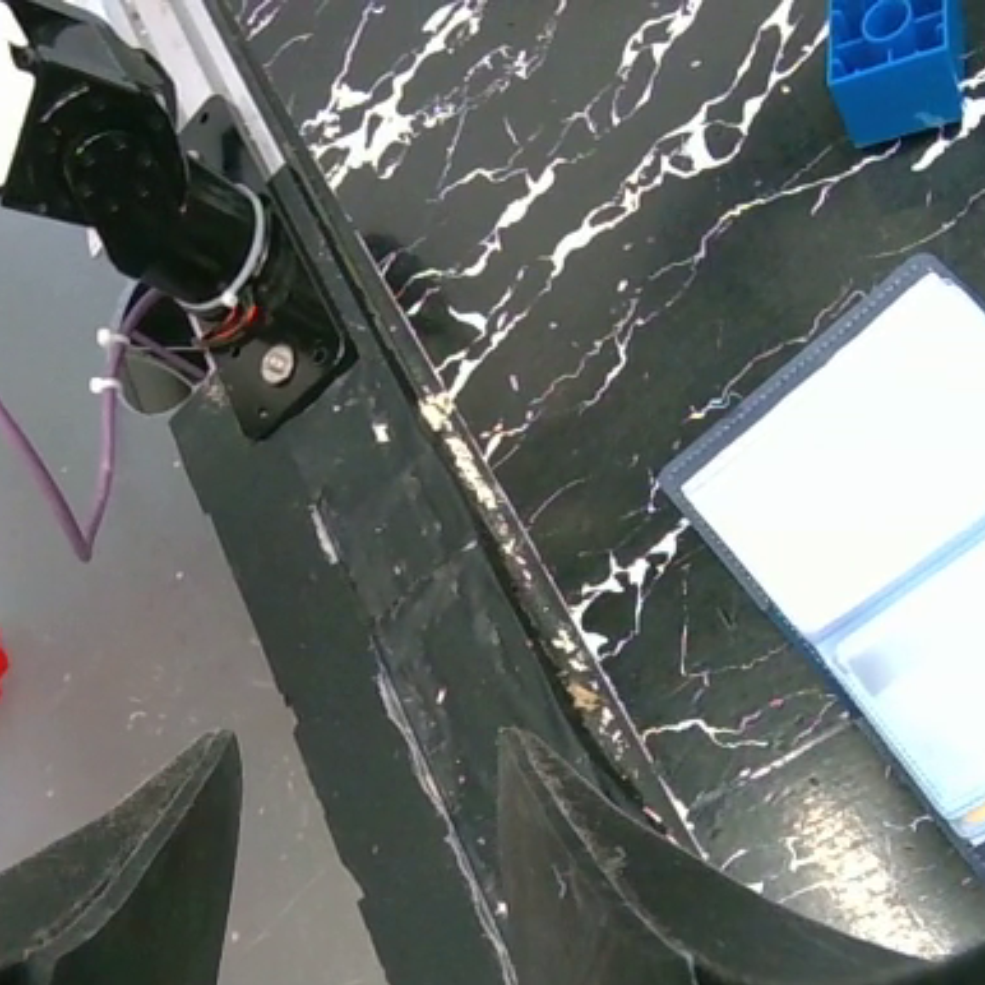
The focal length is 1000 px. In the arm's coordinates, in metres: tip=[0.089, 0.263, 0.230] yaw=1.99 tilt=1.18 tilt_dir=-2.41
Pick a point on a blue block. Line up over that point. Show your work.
Blue block: pixel (894, 49)
Going straight down, the gripper lands at: (782, 798)
Gap right in the image ≈ 0.063 m
Gap up in the image ≈ 0.214 m
Image right, in the arm's axes = (cos(yaw), sin(yaw)) = (cos(1.99), sin(1.99)) = (-0.407, 0.913)
Image up, in the arm's axes = (-sin(yaw), cos(yaw)) = (-0.913, -0.407)
Move = gap right · image right + gap up · image up = 0.063 · (-0.407, 0.913) + 0.214 · (-0.913, -0.407) = (-0.221, -0.030) m
New position = tip + move = (0.089, 0.263) + (-0.221, -0.030) = (-0.132, 0.233) m
Length of the move = √((-0.221)² + (-0.030)²) = 0.223 m
Lined up before moving (within 0.02 m)? 0.223 ≥ 0.02, so no
